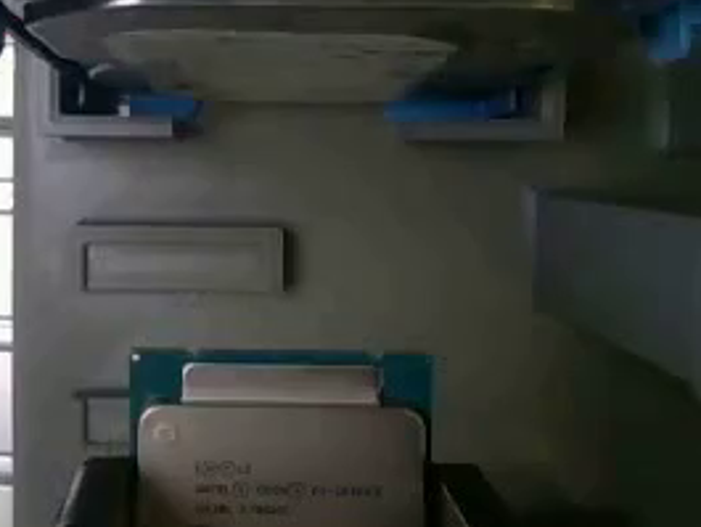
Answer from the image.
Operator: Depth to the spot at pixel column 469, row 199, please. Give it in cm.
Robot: 29.3 centimeters
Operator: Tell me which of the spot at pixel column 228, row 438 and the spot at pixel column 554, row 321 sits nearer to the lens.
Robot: the spot at pixel column 228, row 438
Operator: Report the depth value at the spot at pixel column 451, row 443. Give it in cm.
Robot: 29.9 centimeters
